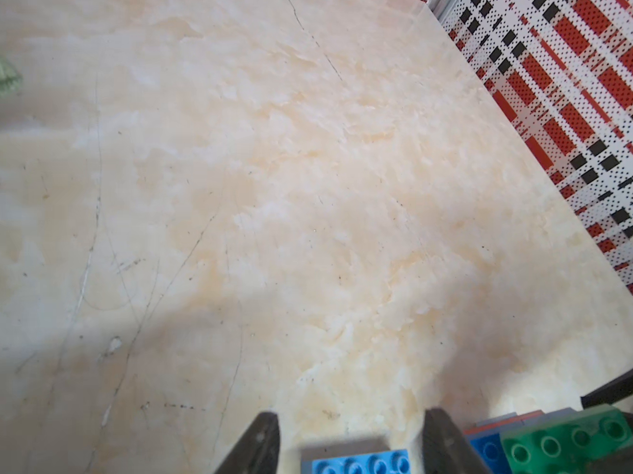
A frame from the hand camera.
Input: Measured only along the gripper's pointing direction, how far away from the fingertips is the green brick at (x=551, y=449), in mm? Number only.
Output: 45
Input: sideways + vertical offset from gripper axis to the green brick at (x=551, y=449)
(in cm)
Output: right 10.7, then down 8.1
